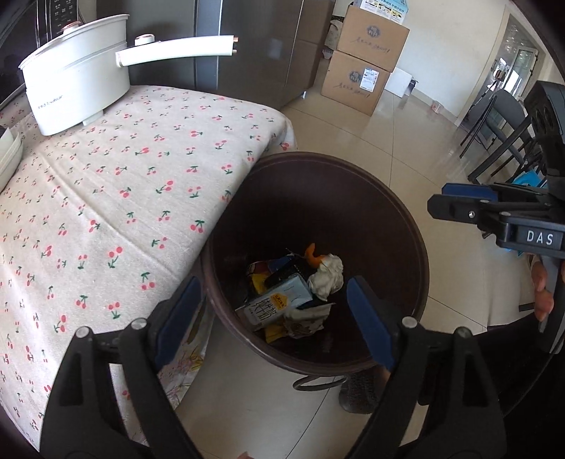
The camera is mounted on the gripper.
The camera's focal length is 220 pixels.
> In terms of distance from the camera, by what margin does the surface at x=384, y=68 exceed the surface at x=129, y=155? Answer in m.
I'd say 0.612 m.
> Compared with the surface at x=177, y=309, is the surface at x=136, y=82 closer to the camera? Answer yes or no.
no
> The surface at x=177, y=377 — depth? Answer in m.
About 0.201 m from the camera.
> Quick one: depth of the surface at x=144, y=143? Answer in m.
Estimated at 0.212 m.
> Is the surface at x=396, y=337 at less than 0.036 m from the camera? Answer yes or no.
no
